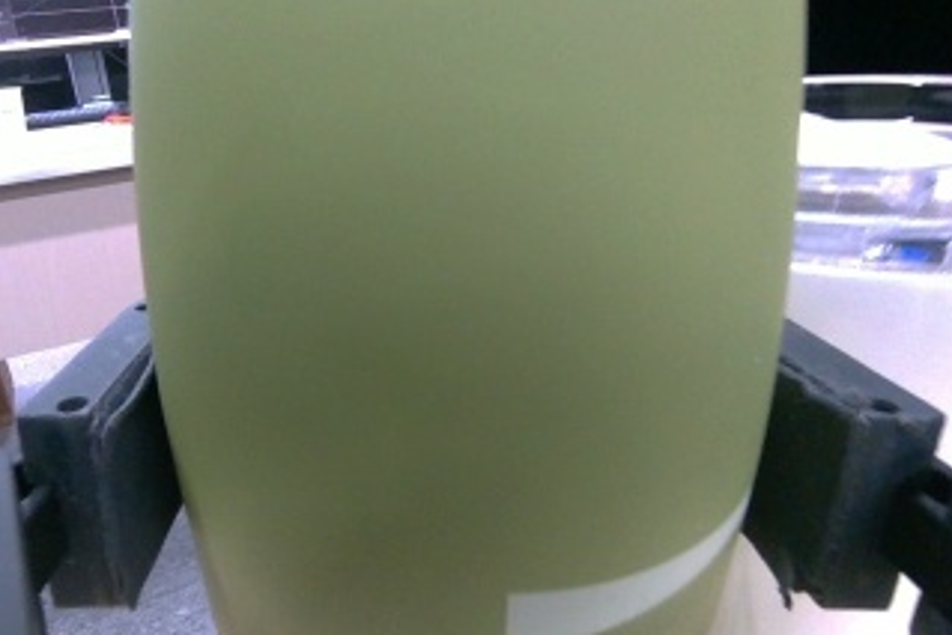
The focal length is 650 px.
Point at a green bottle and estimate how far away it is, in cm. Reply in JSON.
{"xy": [464, 105], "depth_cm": 4.8}
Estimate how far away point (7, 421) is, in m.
1.706
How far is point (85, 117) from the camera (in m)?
1.439
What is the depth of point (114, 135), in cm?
130.3
